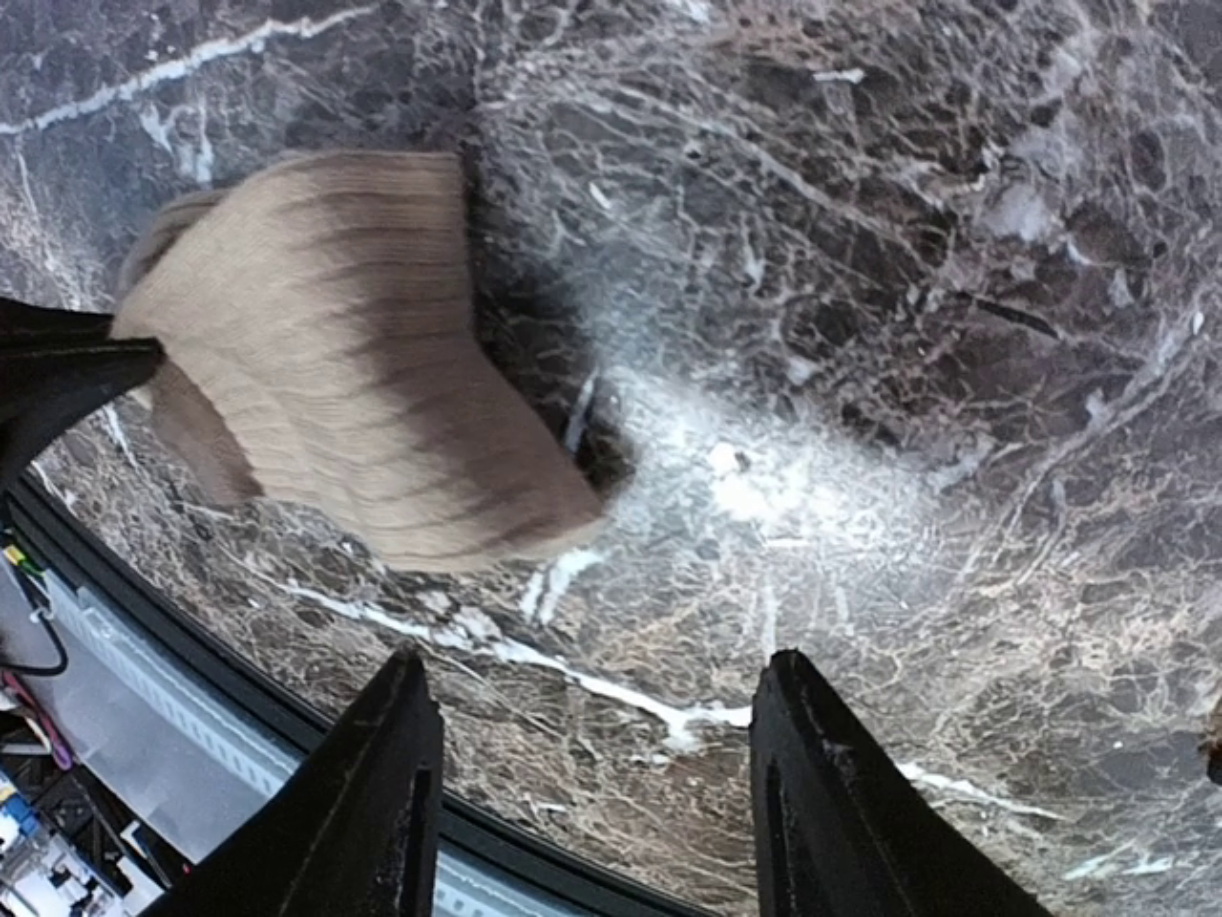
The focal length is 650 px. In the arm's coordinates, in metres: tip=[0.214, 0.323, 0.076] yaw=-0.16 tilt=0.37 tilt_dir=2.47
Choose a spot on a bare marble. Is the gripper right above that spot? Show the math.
Bare marble: pixel (863, 268)
Going straight down, the gripper lands at: (700, 482)
Gap right in the picture ≈ 0.028 m
Gap up in the picture ≈ 0.047 m
Picture right, in the arm's axes = (cos(yaw), sin(yaw)) = (cos(-0.16), sin(-0.16)) = (0.987, -0.159)
Picture up, in the arm's axes = (-sin(yaw), cos(yaw)) = (0.159, 0.987)
Move = gap right · picture right + gap up · picture up = 0.028 · (0.987, -0.159) + 0.047 · (0.159, 0.987) = (0.035, 0.042) m
New position = tip + move = (0.214, 0.323) + (0.035, 0.042) = (0.249, 0.365) m
Distance to move = √(0.035² + 0.042²) = 0.055 m
Lined up (within 0.02 m)? 0.055 ≥ 0.02, so no
